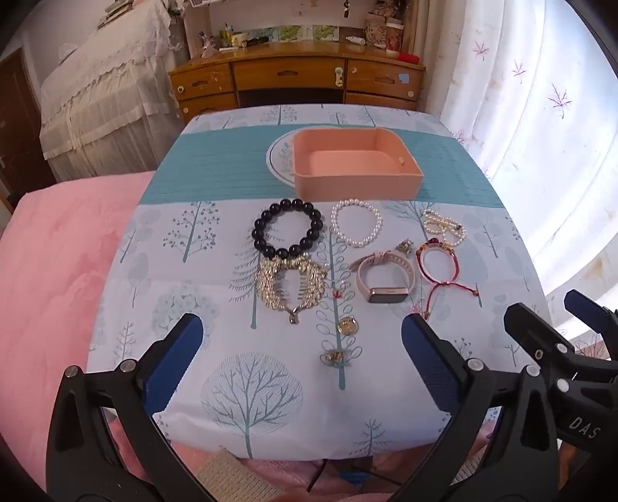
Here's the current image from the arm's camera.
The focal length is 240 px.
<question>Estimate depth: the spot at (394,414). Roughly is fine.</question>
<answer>About 19 centimeters.</answer>
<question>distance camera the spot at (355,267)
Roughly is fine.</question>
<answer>About 29 centimeters.</answer>
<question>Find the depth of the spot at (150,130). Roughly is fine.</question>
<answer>About 102 centimeters.</answer>
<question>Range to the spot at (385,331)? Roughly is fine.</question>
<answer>About 24 centimeters.</answer>
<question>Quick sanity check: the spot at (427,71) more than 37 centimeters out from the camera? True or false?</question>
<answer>True.</answer>
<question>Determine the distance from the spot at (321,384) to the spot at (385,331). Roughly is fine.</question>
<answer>About 9 centimeters.</answer>
